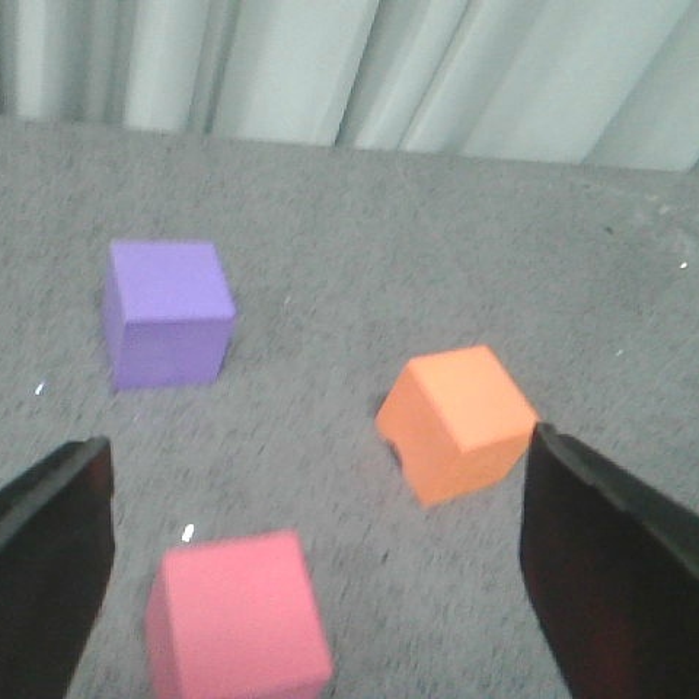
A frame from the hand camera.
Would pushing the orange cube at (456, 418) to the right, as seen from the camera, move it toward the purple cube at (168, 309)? No
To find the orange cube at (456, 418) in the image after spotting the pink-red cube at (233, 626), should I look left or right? Right
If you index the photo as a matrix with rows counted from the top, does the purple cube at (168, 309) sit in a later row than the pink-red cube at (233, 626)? No
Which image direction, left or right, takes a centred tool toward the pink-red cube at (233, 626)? Left
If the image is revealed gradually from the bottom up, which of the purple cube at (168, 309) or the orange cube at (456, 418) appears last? The purple cube
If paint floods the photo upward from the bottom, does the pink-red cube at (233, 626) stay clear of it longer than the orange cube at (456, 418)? No
